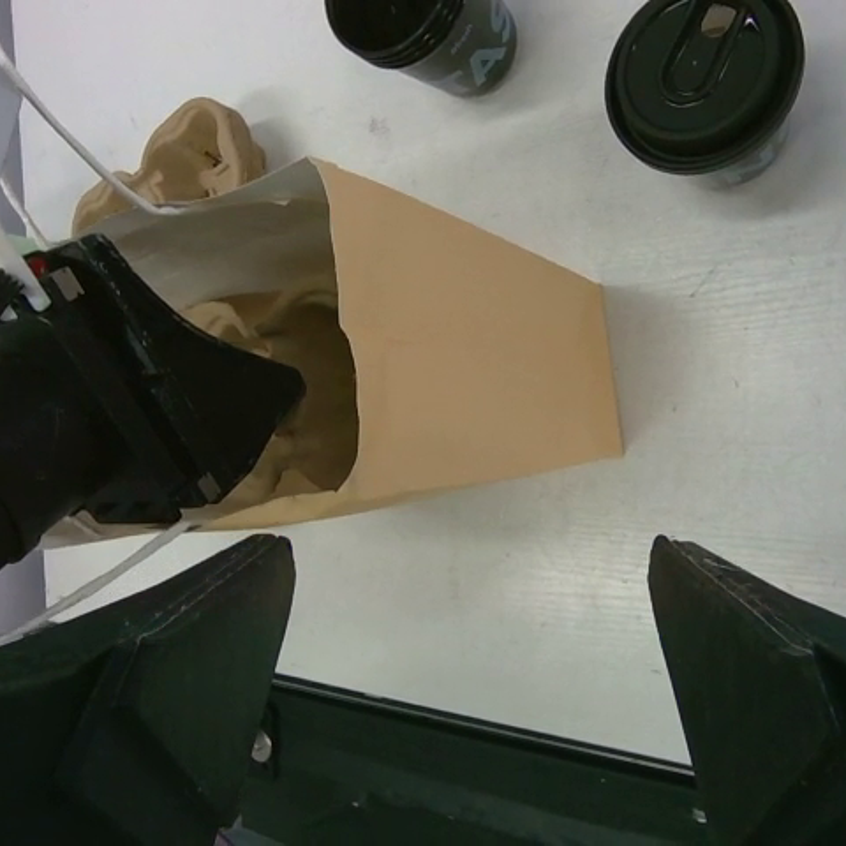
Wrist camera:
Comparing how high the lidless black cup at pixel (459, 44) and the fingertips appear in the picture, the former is higher.
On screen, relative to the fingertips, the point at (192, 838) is lower.
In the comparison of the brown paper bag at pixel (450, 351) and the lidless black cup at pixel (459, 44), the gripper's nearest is the brown paper bag.
